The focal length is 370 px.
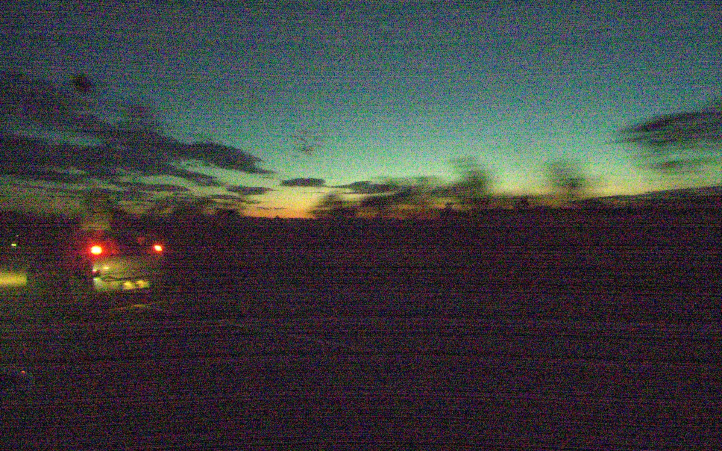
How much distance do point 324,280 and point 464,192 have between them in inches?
339

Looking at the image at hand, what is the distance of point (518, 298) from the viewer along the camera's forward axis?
8.84 meters

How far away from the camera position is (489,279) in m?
11.5

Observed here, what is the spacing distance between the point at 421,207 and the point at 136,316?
44.6 ft

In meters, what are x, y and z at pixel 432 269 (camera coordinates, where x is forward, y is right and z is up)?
(12.57, 2.43, -1.20)

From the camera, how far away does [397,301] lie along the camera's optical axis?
8.46m

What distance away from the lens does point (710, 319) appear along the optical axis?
6701 millimetres

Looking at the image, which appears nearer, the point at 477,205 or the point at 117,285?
the point at 117,285

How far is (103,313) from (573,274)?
11.6 metres

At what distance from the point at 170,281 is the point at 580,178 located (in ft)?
50.1

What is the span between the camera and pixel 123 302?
824 cm

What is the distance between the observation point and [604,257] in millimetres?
11937

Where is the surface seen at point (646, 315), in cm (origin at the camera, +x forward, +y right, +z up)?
(707, 547, -153)

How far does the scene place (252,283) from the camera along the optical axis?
38.1ft

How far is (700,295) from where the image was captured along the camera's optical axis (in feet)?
28.9

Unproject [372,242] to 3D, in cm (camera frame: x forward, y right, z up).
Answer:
(1985, 62, -50)

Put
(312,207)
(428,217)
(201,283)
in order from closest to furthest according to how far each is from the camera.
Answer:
(201,283), (428,217), (312,207)

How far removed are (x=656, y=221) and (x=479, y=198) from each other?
6.58 metres

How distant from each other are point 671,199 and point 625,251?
2.38 metres

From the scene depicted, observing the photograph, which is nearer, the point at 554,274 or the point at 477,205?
the point at 554,274

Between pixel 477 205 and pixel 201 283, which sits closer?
pixel 201 283

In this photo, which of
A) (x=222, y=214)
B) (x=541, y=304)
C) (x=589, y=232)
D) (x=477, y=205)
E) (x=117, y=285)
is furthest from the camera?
(x=222, y=214)

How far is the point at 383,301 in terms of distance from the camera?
8.51m
